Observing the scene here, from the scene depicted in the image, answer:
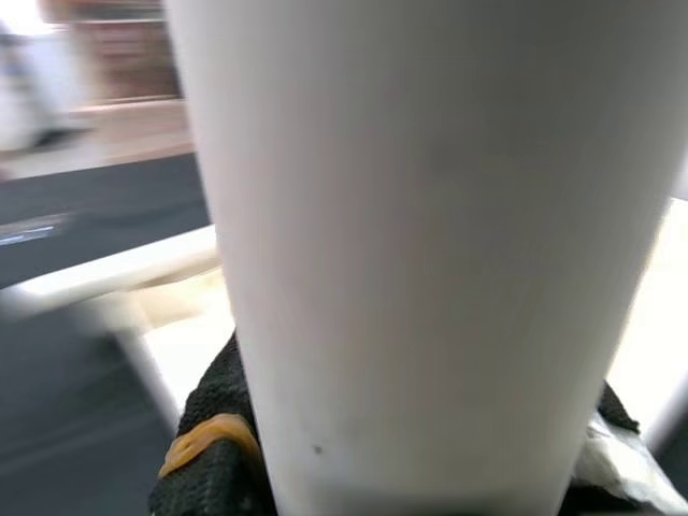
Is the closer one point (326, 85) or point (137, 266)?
point (326, 85)

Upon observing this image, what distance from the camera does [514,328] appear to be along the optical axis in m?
0.053

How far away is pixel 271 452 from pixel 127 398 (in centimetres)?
26.8

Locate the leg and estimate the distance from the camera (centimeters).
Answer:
[430,248], 4.8 centimeters

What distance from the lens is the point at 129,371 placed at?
30.7cm

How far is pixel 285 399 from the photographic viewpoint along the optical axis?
2.44 inches

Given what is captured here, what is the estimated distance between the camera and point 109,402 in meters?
0.286

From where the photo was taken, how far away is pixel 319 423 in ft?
0.201

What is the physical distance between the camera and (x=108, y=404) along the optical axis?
28.5 centimetres

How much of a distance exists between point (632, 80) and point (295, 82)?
0.111ft

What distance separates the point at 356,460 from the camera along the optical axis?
62 millimetres

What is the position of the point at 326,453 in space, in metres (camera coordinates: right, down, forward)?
(-0.003, 0.029, 0.063)

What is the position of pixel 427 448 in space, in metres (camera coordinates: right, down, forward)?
(0.012, 0.028, 0.061)

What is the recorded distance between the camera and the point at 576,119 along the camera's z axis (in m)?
0.044

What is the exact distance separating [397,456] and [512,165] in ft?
0.140
